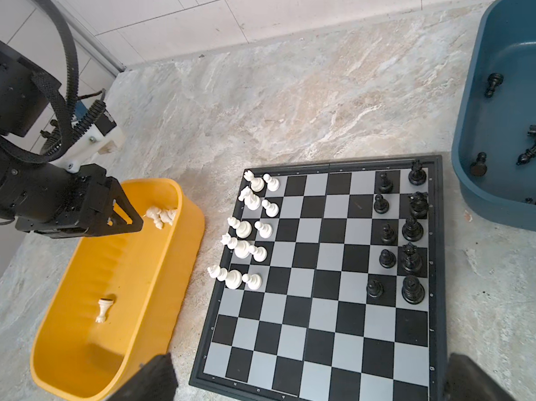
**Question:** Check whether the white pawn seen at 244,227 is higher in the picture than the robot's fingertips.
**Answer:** yes

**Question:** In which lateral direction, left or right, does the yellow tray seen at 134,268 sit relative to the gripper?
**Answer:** left

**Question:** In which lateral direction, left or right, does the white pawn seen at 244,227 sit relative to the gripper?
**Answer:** left

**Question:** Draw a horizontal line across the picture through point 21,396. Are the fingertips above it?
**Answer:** yes

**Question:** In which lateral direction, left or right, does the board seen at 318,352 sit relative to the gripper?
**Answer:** right

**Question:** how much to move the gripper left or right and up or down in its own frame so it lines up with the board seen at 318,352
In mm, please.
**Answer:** right 13 mm / down 160 mm

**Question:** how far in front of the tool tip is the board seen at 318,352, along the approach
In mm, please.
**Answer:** 133 mm

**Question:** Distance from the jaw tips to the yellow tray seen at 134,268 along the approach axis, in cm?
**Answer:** 29.8 cm

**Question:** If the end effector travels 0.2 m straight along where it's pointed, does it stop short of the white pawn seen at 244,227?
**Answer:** yes

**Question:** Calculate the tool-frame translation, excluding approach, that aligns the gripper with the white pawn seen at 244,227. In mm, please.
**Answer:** left 73 mm / down 105 mm

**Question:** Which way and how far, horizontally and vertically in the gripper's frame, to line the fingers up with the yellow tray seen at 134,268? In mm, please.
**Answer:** left 252 mm / down 196 mm

